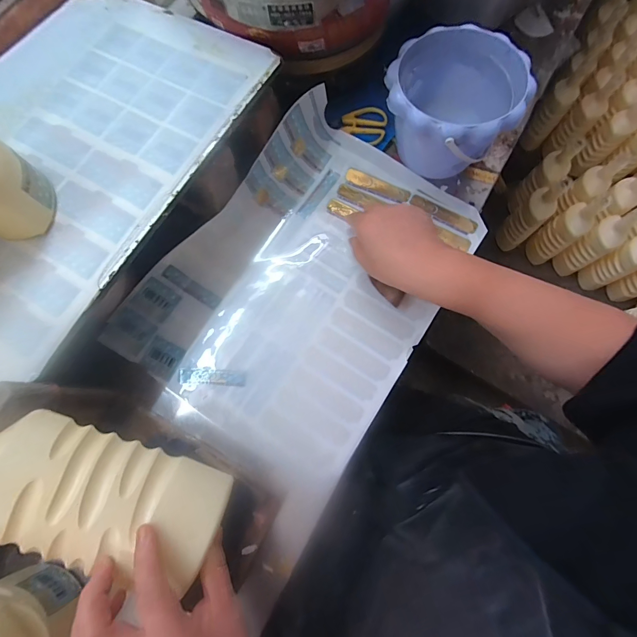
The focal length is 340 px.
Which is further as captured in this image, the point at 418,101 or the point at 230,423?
the point at 418,101

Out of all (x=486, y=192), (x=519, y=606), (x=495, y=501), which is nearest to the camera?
(x=519, y=606)

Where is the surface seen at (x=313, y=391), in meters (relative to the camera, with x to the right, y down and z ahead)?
(-0.006, 0.086, 0.399)

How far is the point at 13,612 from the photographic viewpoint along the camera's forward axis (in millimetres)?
293

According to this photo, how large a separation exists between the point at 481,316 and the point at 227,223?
317 millimetres

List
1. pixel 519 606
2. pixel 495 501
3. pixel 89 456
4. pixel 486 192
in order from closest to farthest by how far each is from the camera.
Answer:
pixel 519 606 < pixel 495 501 < pixel 89 456 < pixel 486 192

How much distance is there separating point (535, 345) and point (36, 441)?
1.444ft

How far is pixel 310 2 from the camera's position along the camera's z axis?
1.097 ft

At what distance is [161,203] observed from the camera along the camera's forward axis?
1.100 ft

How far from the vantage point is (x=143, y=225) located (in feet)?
1.084

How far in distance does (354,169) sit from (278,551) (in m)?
0.481

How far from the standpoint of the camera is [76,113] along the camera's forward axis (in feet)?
1.234

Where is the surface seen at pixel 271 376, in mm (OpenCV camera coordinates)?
(-56, 69, 406)

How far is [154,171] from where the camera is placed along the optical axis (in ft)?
1.122

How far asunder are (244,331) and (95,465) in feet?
0.674

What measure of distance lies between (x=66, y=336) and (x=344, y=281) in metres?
0.299

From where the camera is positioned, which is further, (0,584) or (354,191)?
(354,191)

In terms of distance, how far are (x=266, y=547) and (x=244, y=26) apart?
0.562 m

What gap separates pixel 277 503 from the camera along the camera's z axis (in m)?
0.375

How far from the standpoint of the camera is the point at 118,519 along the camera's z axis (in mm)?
251

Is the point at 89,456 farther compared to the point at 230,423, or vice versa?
the point at 230,423

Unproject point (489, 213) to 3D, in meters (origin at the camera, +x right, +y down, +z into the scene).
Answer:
(0.531, -0.327, 1.051)

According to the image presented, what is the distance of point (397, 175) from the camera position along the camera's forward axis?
0.470 metres
